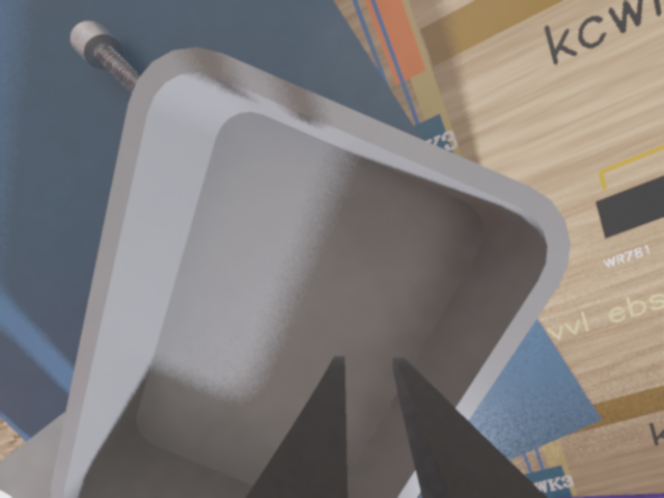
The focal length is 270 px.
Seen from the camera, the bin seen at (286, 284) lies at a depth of 0.167 m.
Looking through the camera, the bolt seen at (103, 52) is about 0.136 m away.
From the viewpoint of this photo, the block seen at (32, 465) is 0.176 m away.
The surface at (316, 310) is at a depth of 0.169 m.
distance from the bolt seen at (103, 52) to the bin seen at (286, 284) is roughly 0.152 m
